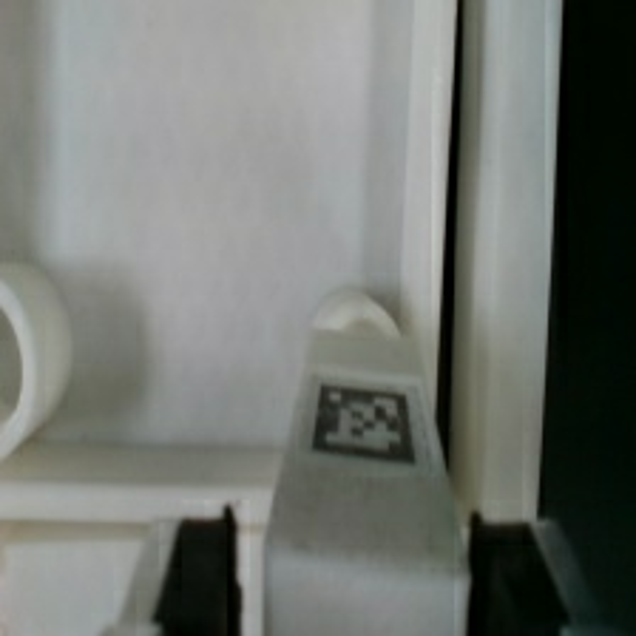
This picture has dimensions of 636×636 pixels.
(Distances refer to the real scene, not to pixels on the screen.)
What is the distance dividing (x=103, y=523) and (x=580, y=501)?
179 millimetres

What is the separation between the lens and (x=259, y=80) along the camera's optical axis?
157 mm

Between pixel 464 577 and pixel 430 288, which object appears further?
pixel 430 288

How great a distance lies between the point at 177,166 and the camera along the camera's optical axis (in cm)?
15.6

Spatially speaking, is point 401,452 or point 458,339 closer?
point 401,452

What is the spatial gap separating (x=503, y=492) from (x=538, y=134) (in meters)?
0.066

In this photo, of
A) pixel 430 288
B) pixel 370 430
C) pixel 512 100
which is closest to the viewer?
pixel 370 430

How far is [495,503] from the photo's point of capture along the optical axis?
0.494 ft

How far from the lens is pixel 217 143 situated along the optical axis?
15.7 cm

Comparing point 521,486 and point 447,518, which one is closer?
point 447,518

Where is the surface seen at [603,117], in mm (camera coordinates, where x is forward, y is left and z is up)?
(173, -108, 42)

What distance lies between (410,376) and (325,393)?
2.2 centimetres

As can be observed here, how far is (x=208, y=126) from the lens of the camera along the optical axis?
0.514 feet

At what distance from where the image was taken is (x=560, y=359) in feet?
0.586

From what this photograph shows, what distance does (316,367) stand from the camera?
0.109 m

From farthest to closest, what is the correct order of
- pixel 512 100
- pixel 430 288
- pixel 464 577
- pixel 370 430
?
1. pixel 430 288
2. pixel 512 100
3. pixel 370 430
4. pixel 464 577

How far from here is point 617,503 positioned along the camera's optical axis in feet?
0.612

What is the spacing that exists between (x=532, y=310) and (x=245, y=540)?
101 millimetres

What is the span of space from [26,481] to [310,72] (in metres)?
0.117

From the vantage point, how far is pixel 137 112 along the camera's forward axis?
154 millimetres

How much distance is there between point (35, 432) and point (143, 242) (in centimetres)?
5.2

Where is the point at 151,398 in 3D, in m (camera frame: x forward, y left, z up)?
(0.161, 0.061, -0.017)

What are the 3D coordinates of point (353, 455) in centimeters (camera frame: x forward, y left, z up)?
(8.6, -0.6, -1.5)
